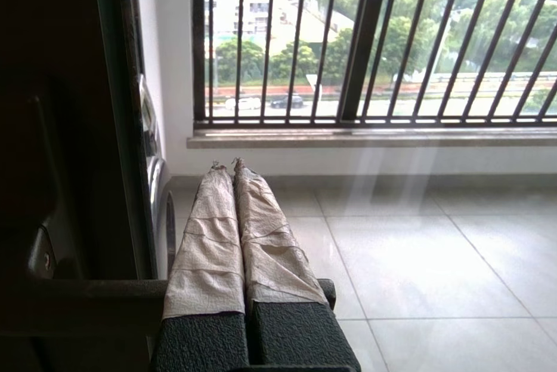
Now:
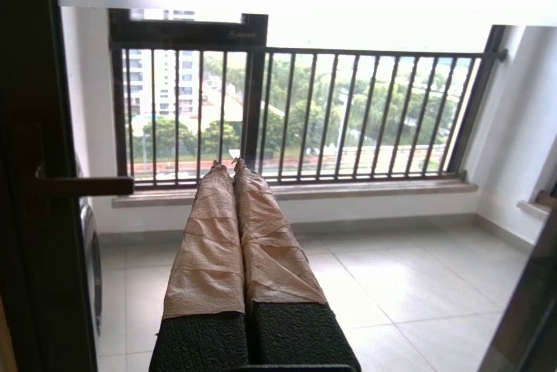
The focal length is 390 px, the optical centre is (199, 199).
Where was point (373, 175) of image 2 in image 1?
[515, 118]
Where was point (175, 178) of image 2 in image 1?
[260, 116]
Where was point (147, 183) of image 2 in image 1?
[226, 120]
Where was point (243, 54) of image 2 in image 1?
out of view
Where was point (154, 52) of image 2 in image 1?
out of view
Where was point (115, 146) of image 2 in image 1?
[193, 75]
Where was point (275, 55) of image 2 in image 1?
out of view
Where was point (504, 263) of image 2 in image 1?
out of view
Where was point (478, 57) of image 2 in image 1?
out of view
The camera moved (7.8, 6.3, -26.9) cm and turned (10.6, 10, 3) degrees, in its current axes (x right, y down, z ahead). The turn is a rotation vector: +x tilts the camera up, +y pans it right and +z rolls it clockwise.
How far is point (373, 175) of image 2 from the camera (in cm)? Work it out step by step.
Same point in image 1: (515, 118)
Lens distortion: small
Corrected for the turn = (515, 118) rotated by (-10.6, -10, -3) degrees = (408, 184)
Shift in x = 408 - 373 = 35 px
Pixels from centre = 408 - 199 = 209 px
Depth = (focal length · move right - pixels from centre · move ahead) / shift = (390 · 7.8 - 209 · (-26.9)) / 35 = (3042 - (-5622.1)) / 35 = 8664.1 / 35 = 247.5 cm
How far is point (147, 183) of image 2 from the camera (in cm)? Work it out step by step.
Same point in image 1: (226, 120)
Lens distortion: small
Corrected for the turn = (226, 120) rotated by (-10.6, -10, -3) degrees = (155, 194)
Shift in y = 194 - 183 = 11 px
Pixels from centre = 194 - 199 = -5 px
Depth = (focal length · move down - pixels from centre · move ahead) / shift = (390 · 6.3 - (-5) · (-26.9)) / 11 = (2457 - 134.5) / 11 = 2322.5 / 11 = 211.1 cm
